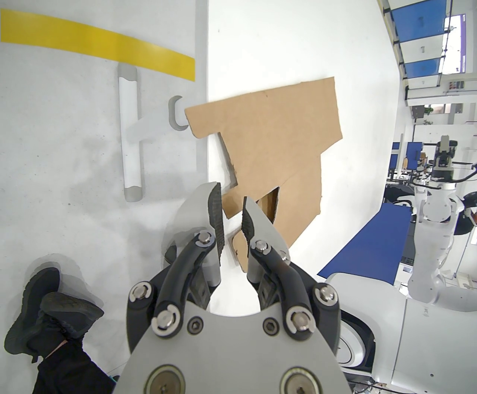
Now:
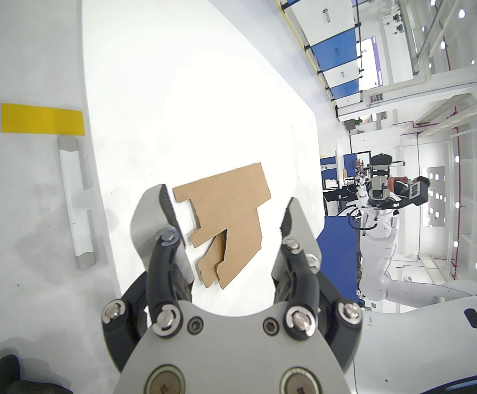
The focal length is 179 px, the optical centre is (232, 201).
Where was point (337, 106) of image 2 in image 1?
[407, 87]
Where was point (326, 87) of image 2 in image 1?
[400, 62]
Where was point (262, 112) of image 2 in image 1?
[362, 37]
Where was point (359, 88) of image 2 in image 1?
[438, 69]
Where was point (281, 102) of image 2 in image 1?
[377, 38]
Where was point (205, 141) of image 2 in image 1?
[314, 31]
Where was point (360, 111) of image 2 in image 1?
[433, 98]
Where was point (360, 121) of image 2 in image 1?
[430, 109]
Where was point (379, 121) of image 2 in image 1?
[452, 114]
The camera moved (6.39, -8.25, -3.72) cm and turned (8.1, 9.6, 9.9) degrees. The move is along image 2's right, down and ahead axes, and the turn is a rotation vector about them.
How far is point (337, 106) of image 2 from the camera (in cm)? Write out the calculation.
Match in image 1: (407, 87)
Lens distortion: too large to triangulate
Estimated depth: about 627.2 cm
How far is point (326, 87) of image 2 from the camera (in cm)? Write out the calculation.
Match in image 1: (400, 62)
Lens distortion: too large to triangulate
Estimated depth: about 531.5 cm
